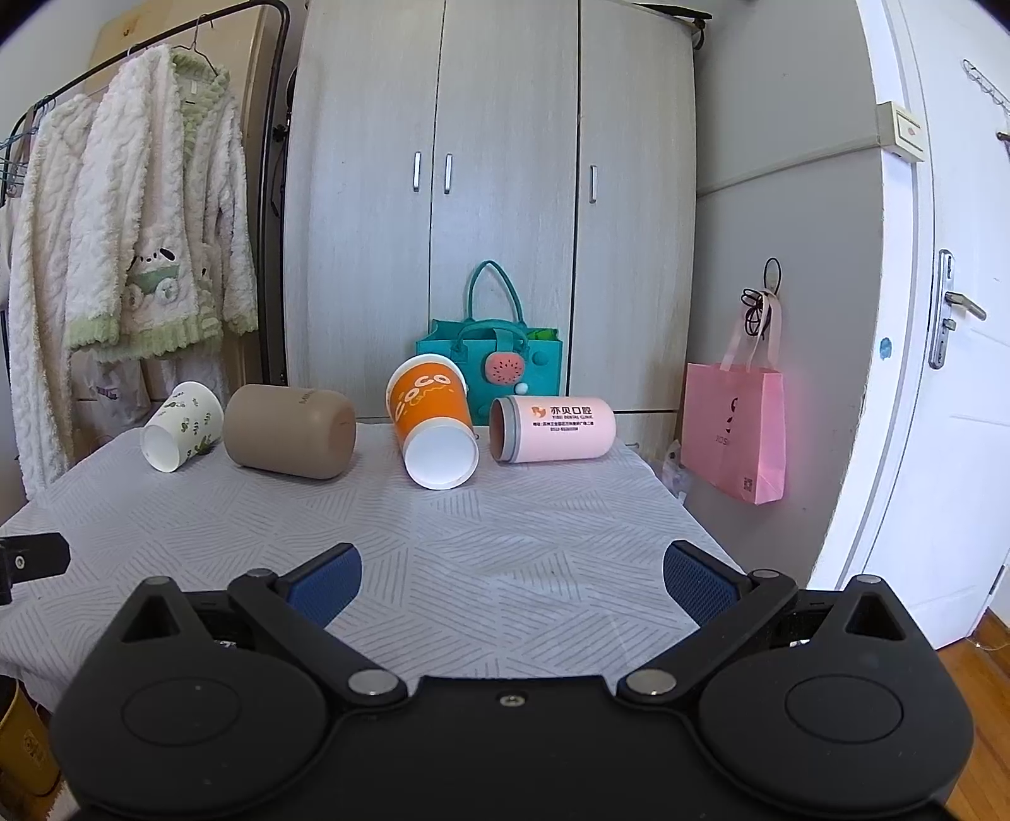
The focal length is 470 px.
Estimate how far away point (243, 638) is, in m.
0.075
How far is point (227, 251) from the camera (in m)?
0.877
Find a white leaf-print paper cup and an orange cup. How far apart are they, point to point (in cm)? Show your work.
White leaf-print paper cup: pixel (187, 425), depth: about 37.4 cm
Orange cup: pixel (426, 391), depth: about 40.7 cm
Gap across the image: about 23.8 cm
Depth gap = 40.7 - 37.4 = 3.3 cm
Total distance = sqrt(gap across the image^2 + depth gap^2) = sqrt(23.8^2 + 3.3^2) = 24.0 cm
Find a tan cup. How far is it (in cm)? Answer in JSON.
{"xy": [300, 431], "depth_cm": 35.2}
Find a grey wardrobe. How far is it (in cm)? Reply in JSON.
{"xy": [528, 135], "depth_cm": 96.9}
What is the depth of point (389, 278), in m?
1.034
